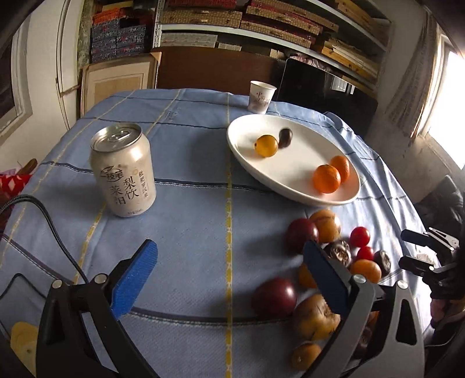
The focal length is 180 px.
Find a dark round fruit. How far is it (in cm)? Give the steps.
Location: (285, 137)
Edge pixels: (284, 148), (286, 127)
Span in the image = √((286 − 284)² + (148 − 127)²) = 21 px
Actual span ≈ 3.9 cm
Distance from the camera = focal length × actual span ÷ span in the image = 180 × 3.9 ÷ 21 = 33.4 cm
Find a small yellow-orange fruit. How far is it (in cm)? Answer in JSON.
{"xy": [266, 145], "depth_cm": 27.4}
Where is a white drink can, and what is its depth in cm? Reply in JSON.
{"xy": [123, 171], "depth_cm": 13.5}
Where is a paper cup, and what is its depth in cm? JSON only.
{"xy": [261, 96], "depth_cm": 41.9}
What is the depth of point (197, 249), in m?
0.173
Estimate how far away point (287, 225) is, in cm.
21.1
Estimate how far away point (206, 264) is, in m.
0.163
